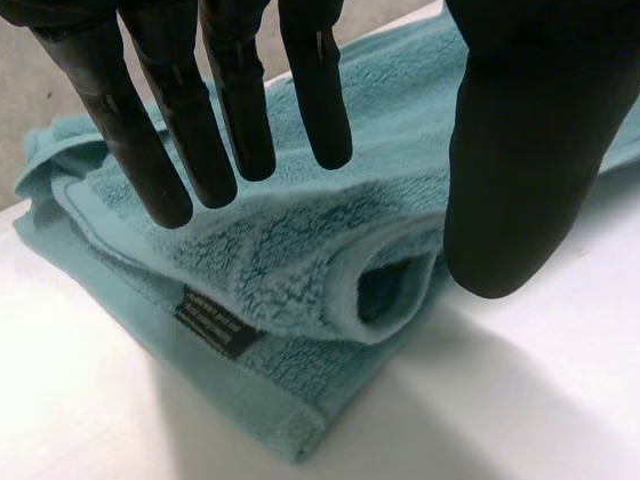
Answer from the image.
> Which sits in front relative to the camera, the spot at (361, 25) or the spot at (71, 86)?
the spot at (71, 86)
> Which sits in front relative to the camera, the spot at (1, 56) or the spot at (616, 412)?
the spot at (616, 412)
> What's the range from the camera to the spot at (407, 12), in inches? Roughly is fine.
30 inches
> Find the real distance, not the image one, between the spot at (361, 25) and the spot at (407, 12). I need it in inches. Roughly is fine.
4 inches
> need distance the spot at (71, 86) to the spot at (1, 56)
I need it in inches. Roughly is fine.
3 inches
